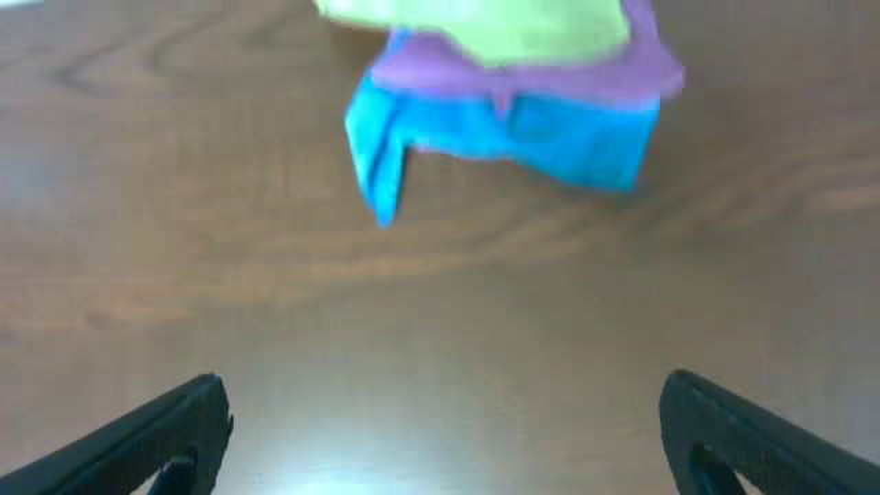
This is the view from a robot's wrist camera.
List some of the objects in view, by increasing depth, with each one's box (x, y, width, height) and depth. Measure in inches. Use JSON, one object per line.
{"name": "purple cloth", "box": [371, 0, 314, 111], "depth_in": 12.8}
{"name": "blue cloth", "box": [345, 74, 315, 153], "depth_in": 13.3}

